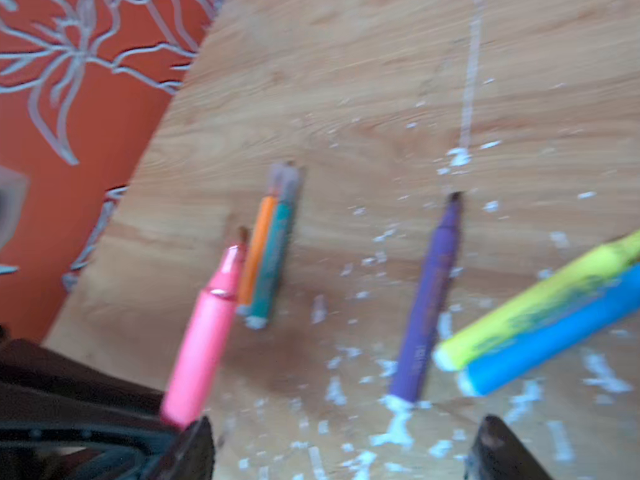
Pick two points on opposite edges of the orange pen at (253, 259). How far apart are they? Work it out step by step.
Physical span ≈ 13.2 cm
Endpoints: (239, 313), (278, 163)
Apparent span = √((278 − 239)² + (313 − 163)²) = 155 px
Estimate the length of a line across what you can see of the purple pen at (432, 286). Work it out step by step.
Physical span ≈ 11.7 cm
Endpoints: (403, 398), (458, 192)
Apparent span = √((458 − 403)² + (398 − 192)²) = 213 px
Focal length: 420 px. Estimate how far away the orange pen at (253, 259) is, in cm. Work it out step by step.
Distance = focal length × physical span / apparent span = 420 × 13.2 / 155 = 35.8 cm
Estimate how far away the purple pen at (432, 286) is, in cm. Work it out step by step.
Distance = focal length × physical span / apparent span = 420 × 11.7 / 213 = 23.1 cm
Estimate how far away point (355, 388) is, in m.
0.25
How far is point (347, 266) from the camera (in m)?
0.30
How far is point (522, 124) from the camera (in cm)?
26.4
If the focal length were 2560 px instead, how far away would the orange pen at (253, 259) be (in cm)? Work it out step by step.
Distance = focal length × physical span / apparent span = 2560 × 13.2 / 155 = 218.0 cm
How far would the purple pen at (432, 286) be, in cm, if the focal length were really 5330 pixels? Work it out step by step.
Distance = focal length × physical span / apparent span = 5330 × 11.7 / 213 = 292.8 cm
